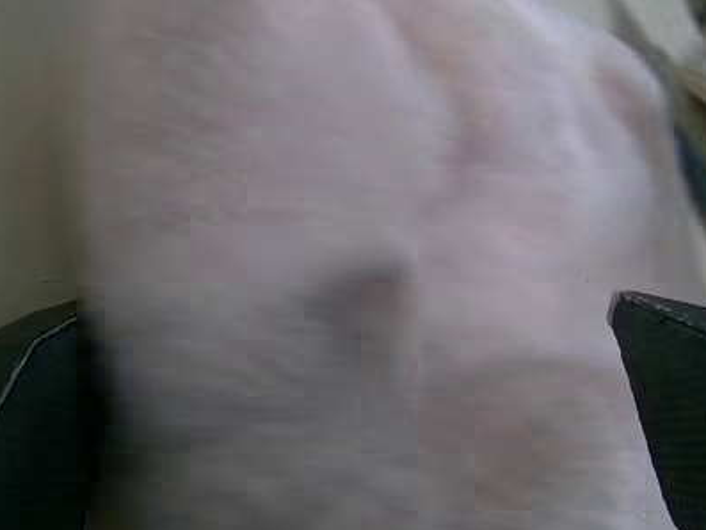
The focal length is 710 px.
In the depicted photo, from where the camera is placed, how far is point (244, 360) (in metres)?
0.08

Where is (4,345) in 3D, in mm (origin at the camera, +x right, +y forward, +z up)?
(-37, 72, -9)

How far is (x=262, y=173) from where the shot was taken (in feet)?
0.28

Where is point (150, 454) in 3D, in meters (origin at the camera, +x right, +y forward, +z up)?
(-0.023, 0.078, -0.021)

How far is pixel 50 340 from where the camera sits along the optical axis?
74 mm

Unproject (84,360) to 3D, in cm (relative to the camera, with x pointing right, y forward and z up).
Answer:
(-3.0, 7.7, -1.1)

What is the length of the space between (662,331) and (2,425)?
0.260 feet

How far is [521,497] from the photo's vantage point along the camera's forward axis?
0.343 feet

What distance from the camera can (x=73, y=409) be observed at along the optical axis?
7.4 cm

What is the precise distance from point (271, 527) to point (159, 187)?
41mm

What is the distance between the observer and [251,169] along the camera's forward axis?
0.276 feet

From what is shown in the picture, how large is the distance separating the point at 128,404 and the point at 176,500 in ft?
0.04

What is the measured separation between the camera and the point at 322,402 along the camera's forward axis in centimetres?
8.6

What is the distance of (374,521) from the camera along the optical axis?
8.7 centimetres

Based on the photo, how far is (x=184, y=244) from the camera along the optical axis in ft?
0.26
